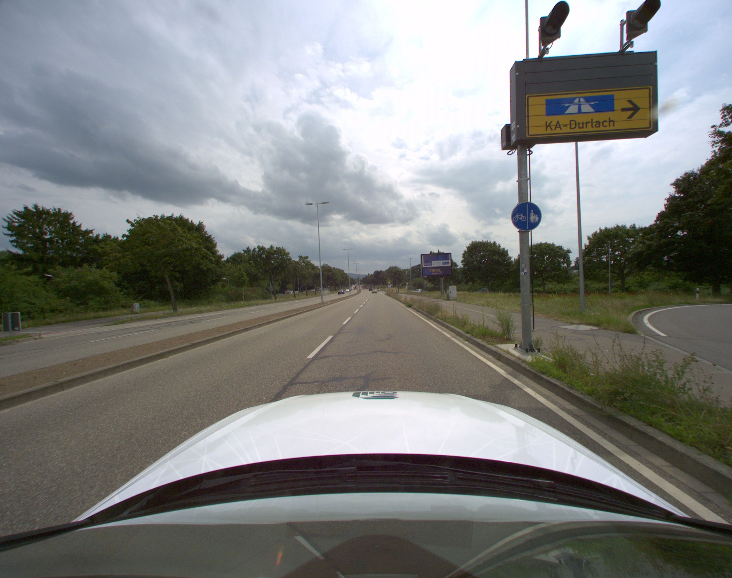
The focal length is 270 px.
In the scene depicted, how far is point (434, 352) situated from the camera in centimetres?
639

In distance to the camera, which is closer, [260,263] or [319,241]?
[319,241]

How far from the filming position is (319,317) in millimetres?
14725

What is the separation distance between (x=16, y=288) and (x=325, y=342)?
1057 inches

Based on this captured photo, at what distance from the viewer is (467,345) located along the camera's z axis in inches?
282

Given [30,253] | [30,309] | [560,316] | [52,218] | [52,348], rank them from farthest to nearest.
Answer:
[52,218]
[30,253]
[30,309]
[560,316]
[52,348]

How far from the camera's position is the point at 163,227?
78.9 feet

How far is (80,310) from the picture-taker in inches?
948

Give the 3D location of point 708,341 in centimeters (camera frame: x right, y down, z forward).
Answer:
(915, 145, 742)

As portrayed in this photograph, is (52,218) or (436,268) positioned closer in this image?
(436,268)

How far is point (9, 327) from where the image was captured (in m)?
11.0

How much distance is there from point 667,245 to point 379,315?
3681 centimetres

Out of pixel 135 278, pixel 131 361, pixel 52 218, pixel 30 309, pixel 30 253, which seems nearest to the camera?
pixel 131 361

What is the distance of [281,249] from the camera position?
1932 inches

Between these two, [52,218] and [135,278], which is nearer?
[135,278]

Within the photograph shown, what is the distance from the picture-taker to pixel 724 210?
89.4 feet

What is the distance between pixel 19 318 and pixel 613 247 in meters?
65.4

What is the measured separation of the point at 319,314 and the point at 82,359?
11.3 meters

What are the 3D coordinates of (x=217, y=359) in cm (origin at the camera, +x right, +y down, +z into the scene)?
(-336, 157, 599)

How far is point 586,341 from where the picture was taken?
22.9 feet

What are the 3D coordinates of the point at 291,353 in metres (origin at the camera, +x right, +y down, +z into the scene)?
(-1.89, 1.54, 6.50)

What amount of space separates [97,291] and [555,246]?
66372 mm

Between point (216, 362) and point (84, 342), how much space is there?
7.28 metres
